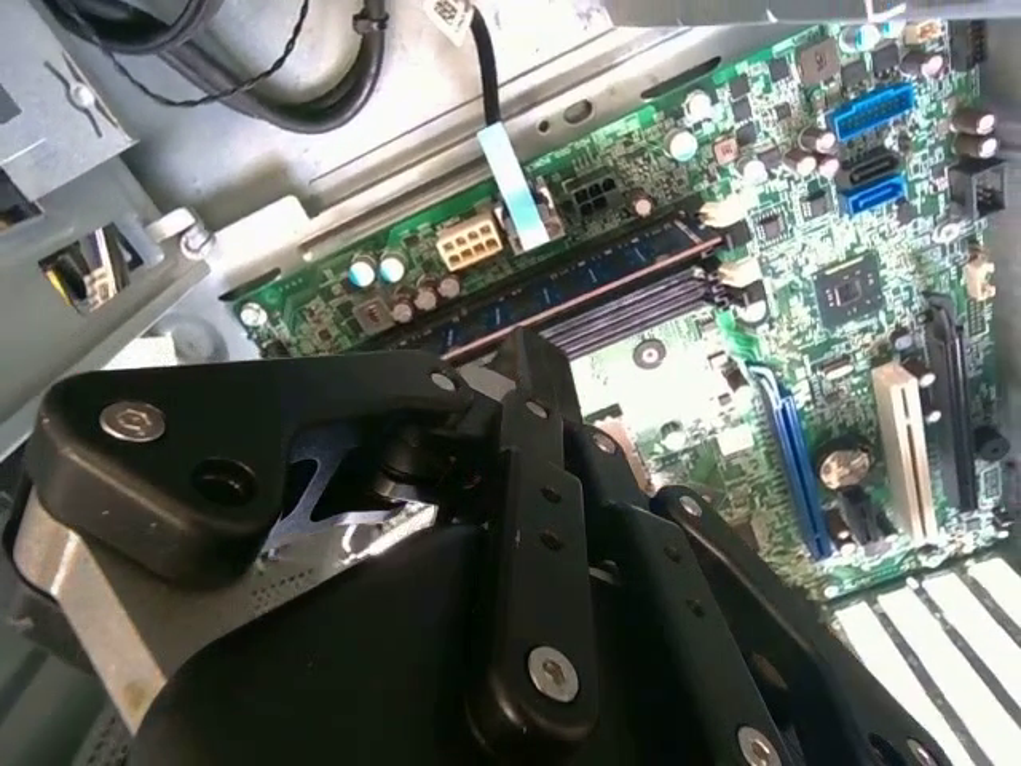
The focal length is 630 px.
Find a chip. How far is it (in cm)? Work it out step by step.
Position in the image: (849, 291)
Endpoints: (818, 303), (880, 281)
Size in the image = √((880 - 818)² + (303 - 281)²) = 66 px
True size ≈ 2.2 cm
Distance from the camera = focal length · true size / size in the image = 630 · 2.2 / 66 = 21.0 cm
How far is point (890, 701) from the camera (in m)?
0.084
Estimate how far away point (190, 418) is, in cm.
7.5
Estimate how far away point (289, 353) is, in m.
0.221
